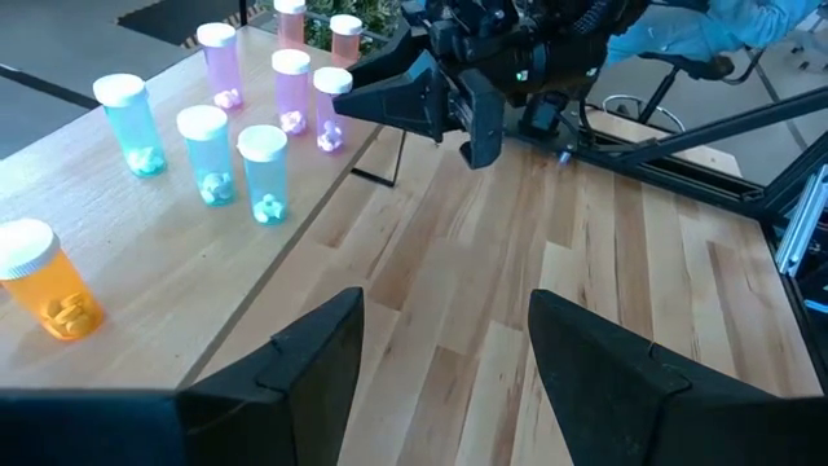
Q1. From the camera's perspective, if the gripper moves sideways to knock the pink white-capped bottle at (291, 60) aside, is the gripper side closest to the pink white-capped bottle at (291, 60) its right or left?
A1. left

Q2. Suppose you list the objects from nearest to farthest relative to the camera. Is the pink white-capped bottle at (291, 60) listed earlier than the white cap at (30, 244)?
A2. no

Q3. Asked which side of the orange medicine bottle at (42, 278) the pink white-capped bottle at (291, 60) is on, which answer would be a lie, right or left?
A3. left

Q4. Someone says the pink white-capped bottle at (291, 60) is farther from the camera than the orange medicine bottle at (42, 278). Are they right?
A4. yes

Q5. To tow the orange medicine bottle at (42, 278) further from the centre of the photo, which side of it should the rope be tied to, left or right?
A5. left

